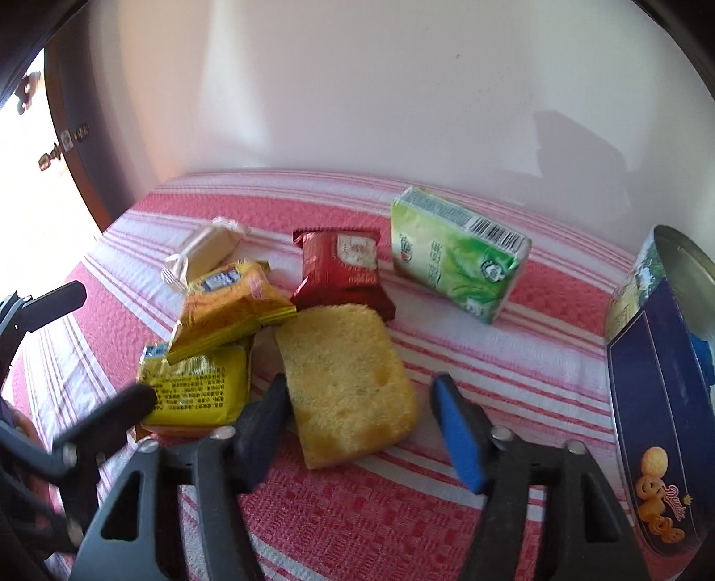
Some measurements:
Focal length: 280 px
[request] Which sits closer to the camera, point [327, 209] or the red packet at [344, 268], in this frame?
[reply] the red packet at [344, 268]
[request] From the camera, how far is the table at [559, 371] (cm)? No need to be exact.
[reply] 12 centimeters
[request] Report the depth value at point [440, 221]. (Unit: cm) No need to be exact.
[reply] 12 centimeters
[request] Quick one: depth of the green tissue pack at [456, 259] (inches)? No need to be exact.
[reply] 5 inches
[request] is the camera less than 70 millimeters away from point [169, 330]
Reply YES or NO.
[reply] NO
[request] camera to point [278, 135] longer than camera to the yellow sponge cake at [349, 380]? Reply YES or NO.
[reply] YES
